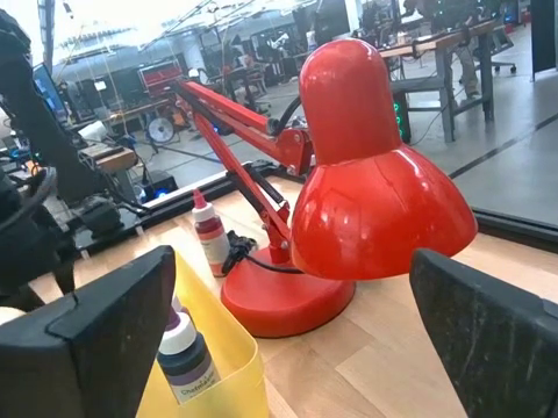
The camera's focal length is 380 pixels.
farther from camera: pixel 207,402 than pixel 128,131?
nope
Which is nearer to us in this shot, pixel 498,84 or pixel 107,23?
pixel 107,23
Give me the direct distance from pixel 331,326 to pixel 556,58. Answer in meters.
4.58 m
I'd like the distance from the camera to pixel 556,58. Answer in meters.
3.76 m
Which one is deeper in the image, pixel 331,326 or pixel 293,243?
pixel 331,326
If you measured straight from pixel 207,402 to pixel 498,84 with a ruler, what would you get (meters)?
5.11 m
